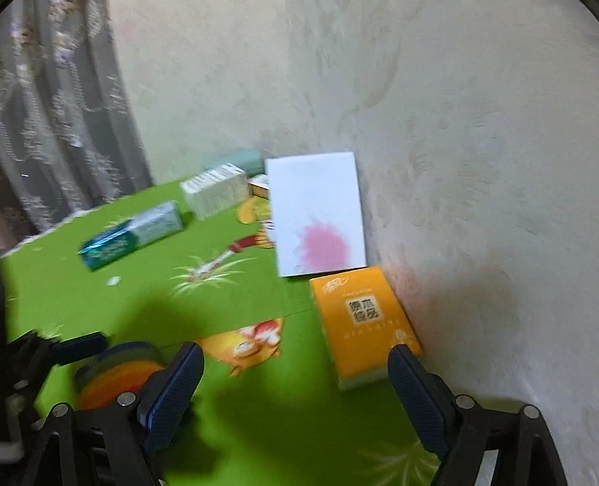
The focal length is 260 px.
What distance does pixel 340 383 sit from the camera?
135 mm

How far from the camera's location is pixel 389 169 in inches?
5.92

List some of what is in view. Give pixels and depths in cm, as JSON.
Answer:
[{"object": "pink blot", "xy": [324, 248], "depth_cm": 19.6}, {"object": "orange tissue pack", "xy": [363, 325], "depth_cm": 15.4}, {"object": "white-green carton", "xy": [213, 188], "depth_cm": 28.8}, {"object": "teal toothpaste box", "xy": [132, 235], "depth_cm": 25.4}]

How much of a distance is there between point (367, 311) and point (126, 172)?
88.0 cm

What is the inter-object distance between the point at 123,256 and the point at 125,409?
258 millimetres

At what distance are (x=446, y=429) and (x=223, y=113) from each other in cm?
41.7

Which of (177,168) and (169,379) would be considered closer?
(169,379)

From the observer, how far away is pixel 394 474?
10.0cm

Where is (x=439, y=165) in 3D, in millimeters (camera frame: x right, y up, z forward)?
(65, 37, 107)

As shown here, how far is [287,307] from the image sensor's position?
198mm

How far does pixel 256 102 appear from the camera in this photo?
13.73 inches

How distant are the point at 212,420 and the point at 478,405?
0.149m

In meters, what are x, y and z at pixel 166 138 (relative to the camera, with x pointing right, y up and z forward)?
(-0.203, 0.168, 0.351)

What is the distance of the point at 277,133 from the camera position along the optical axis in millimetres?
386

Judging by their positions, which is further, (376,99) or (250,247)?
(250,247)

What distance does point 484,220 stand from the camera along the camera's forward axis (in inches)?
3.42

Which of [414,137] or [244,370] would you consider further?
[244,370]

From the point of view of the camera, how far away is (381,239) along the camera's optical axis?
0.179 meters
